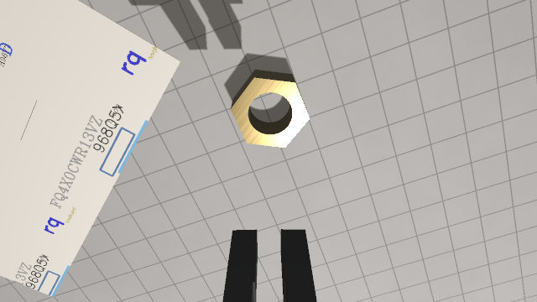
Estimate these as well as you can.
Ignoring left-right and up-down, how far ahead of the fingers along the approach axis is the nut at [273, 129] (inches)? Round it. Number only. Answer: 4
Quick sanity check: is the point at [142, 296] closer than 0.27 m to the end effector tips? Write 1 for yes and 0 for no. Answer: 1
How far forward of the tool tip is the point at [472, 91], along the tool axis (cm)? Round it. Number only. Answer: 11
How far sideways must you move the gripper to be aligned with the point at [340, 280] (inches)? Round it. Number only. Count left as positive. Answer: -2
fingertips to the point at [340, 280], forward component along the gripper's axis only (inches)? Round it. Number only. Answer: 5
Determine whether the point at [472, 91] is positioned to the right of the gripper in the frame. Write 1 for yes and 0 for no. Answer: 1
